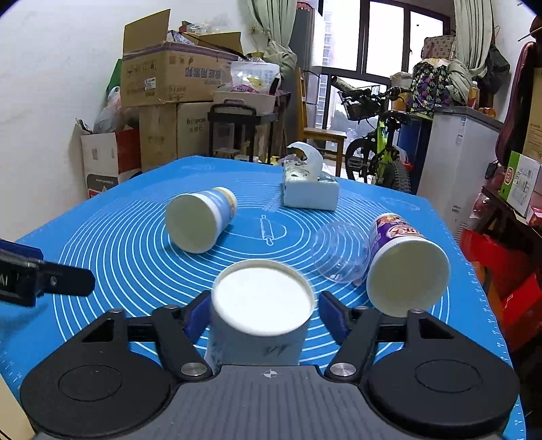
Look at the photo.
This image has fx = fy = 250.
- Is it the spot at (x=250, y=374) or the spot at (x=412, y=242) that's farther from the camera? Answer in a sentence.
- Given the spot at (x=250, y=374) and the spot at (x=412, y=242), the farther one from the lens is the spot at (x=412, y=242).
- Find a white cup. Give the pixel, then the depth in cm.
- (x=261, y=298), 11.2 cm
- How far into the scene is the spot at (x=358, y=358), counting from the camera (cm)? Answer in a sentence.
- The camera is separated from the spot at (x=358, y=358) by 6.1 cm.
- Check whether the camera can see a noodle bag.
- no
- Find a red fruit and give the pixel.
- I'd need a view that shows the red fruit, and this one doesn't.
